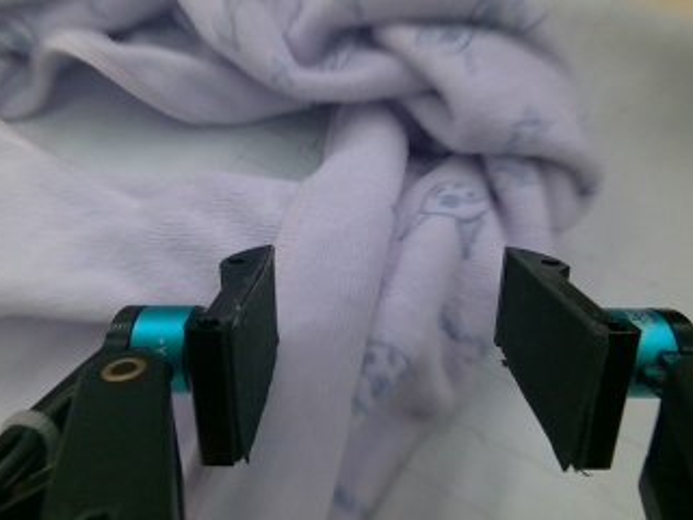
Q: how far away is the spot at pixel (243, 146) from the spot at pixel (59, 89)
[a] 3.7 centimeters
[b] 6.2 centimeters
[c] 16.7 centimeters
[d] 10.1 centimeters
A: [d] 10.1 centimeters
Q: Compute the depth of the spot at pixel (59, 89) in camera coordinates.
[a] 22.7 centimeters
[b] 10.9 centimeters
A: [a] 22.7 centimeters
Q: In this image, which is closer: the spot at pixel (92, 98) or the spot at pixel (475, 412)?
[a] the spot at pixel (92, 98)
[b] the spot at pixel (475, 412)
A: [b] the spot at pixel (475, 412)
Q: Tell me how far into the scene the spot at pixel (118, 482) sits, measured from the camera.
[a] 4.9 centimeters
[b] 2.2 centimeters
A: [a] 4.9 centimeters
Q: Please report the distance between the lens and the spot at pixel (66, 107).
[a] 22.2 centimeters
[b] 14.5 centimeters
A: [a] 22.2 centimeters
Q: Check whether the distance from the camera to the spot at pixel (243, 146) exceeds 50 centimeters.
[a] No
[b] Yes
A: [a] No
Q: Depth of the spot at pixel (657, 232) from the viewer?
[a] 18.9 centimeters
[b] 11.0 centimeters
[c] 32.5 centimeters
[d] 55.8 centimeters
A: [a] 18.9 centimeters
